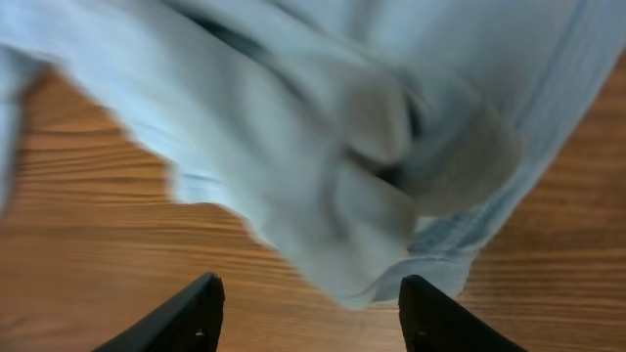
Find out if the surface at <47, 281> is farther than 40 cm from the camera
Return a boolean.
False
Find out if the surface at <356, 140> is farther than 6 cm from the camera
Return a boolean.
True
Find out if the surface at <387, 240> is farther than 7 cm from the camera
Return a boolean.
True
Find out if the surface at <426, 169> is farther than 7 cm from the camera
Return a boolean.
True
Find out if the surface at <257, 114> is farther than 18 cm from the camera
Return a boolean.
False
